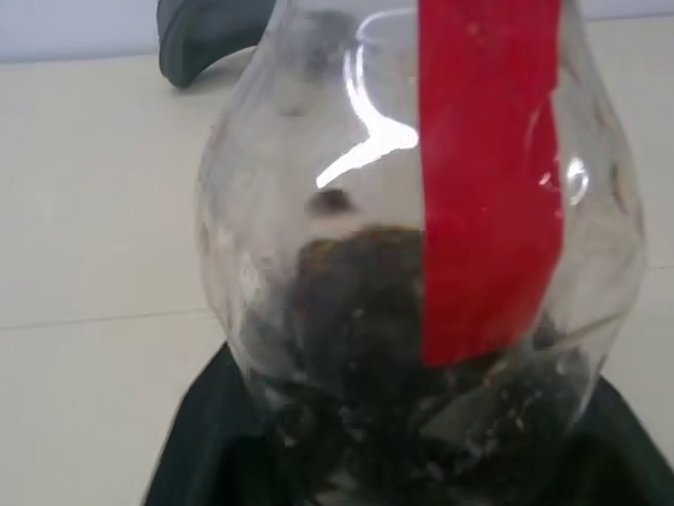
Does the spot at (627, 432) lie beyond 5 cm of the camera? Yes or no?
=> Yes.
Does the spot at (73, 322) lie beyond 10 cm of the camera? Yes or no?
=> Yes.
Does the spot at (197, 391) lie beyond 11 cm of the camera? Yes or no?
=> No.
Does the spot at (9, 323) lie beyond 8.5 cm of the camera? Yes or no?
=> Yes.
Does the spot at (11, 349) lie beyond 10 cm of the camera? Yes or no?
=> Yes.
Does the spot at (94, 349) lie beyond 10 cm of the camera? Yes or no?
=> Yes.
